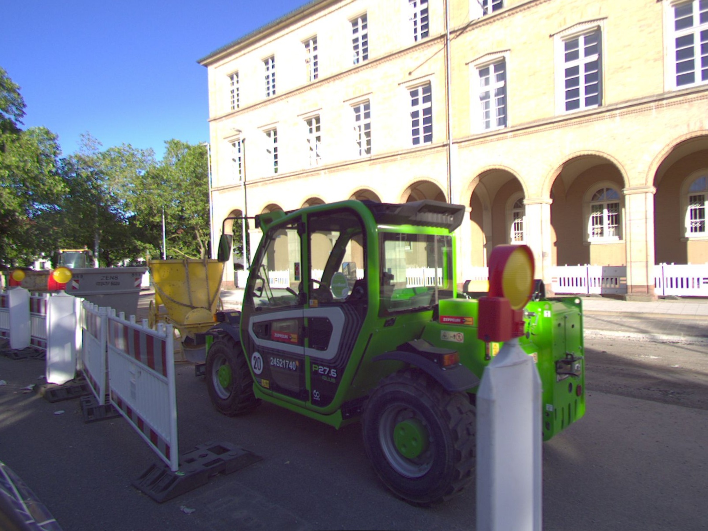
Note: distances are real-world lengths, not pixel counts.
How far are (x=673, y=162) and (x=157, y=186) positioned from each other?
42343 mm

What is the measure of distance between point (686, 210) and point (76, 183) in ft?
130

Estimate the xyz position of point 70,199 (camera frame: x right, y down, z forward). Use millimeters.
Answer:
(-23461, -5336, 36918)

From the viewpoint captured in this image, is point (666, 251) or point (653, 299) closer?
point (653, 299)

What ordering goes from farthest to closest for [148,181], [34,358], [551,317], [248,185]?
[148,181] > [248,185] > [34,358] > [551,317]

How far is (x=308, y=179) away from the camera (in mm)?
22105

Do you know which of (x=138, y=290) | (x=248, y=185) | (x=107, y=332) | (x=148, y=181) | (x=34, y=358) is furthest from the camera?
(x=148, y=181)

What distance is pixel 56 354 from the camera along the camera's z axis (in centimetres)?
764

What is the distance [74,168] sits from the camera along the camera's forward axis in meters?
41.1

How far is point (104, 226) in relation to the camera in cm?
3927

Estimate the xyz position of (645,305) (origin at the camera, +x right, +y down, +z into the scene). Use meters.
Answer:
(8.18, 1.09, 12.24)

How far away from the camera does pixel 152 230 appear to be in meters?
58.5

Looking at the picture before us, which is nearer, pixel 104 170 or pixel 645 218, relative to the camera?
pixel 645 218

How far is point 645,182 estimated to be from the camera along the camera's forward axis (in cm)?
1310

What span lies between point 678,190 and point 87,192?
38.7 metres

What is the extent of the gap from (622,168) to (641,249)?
251 cm

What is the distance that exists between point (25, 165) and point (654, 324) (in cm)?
3514

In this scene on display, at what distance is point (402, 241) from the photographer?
307cm

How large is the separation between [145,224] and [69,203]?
1359 cm

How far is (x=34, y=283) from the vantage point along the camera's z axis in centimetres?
1643

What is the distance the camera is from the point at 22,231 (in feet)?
116

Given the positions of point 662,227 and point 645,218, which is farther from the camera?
point 662,227

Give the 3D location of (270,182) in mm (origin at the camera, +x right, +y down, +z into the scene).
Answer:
(-4481, -4293, 23737)
